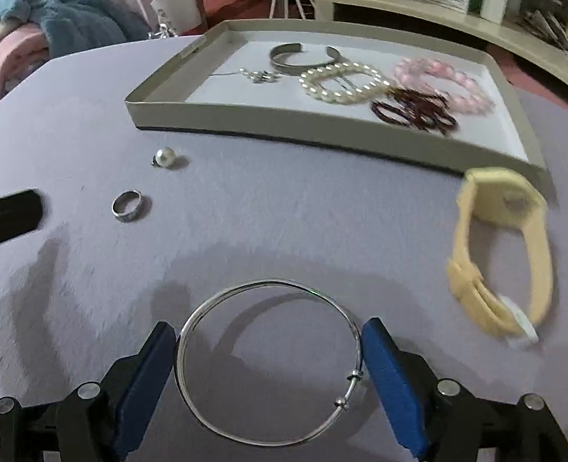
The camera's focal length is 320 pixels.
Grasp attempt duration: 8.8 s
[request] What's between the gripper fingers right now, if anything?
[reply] A thin silver hoop, like a bangle, is between the two dark fingertips.
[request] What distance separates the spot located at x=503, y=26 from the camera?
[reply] Approx. 47.0 cm.
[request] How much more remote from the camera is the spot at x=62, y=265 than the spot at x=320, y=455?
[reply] Approx. 5.8 cm.
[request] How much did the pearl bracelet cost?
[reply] Can't tell from the photo.
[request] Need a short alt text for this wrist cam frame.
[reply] A robot gripper at a pale tabletop with jewelry scattered around and more in a shallow tray.
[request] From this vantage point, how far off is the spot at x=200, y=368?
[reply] Approx. 12.3 cm.
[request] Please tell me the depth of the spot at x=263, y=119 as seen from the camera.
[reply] Approx. 19.0 cm.
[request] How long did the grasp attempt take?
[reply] 8.8 s
